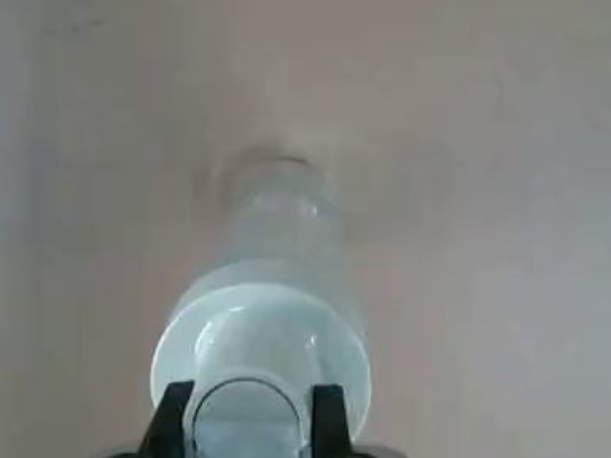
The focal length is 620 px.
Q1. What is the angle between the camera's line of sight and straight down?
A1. 15°

